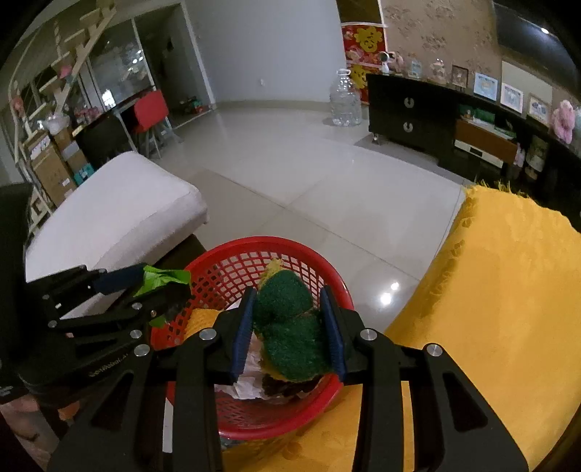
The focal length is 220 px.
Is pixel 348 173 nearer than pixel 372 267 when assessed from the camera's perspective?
No

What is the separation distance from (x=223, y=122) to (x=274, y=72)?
0.76 metres

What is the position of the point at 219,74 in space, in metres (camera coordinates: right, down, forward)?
(-0.940, -2.229, 2.335)

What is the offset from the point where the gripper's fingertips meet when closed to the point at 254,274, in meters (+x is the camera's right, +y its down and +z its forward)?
(-0.044, 0.009, 0.148)

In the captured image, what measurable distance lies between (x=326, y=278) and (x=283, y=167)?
1028 millimetres

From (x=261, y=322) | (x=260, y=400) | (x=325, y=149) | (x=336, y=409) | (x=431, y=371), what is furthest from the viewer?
(x=325, y=149)

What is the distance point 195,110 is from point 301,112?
2340 millimetres

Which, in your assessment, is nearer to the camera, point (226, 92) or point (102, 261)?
point (102, 261)

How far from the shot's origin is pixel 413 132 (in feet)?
3.02

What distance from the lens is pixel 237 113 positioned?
7.351 ft

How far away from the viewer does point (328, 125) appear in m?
1.46

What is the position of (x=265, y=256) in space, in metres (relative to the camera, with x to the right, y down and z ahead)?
(-0.028, 0.021, 0.261)

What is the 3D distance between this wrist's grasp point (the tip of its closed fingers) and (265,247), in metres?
0.12

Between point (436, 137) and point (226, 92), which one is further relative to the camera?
point (226, 92)

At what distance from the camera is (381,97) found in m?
0.92

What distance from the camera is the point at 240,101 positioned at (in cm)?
247.5

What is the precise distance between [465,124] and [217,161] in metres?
1.49

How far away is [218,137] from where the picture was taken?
1.78 m

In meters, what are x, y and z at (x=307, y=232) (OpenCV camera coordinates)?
(0.065, -0.019, 0.792)

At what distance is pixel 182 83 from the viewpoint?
9.898ft

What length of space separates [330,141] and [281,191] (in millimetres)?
554

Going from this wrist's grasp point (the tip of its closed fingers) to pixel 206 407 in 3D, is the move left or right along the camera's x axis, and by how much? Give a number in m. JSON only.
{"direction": "left", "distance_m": 0.023}

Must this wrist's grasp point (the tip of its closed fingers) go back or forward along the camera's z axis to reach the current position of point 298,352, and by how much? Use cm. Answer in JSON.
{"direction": "back", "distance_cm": 4.8}

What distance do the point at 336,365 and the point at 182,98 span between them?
15.709ft

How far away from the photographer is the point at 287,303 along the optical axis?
0.323 ft

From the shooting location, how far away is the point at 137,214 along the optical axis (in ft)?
1.08

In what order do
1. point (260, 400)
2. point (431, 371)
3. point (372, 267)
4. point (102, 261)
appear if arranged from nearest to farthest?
1. point (431, 371)
2. point (260, 400)
3. point (102, 261)
4. point (372, 267)
